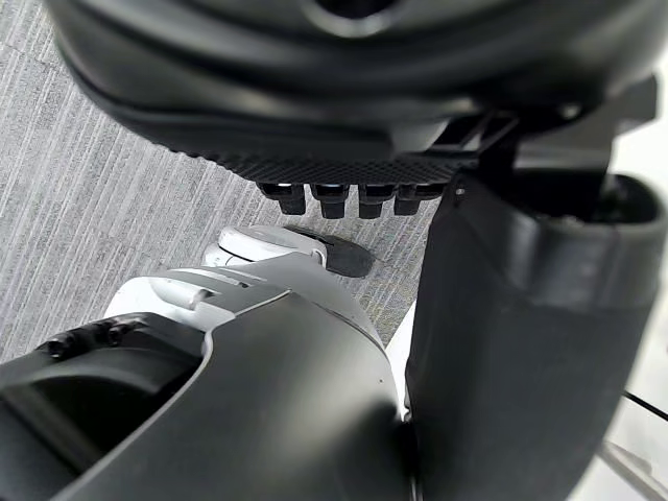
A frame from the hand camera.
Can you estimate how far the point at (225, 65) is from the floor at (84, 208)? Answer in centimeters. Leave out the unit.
78.7
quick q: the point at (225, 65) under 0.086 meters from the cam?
yes
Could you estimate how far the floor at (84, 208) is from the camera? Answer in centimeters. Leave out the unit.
62.3
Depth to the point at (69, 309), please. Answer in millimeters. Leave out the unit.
654
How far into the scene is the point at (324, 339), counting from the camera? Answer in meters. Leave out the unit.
0.093
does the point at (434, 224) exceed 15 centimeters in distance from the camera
no
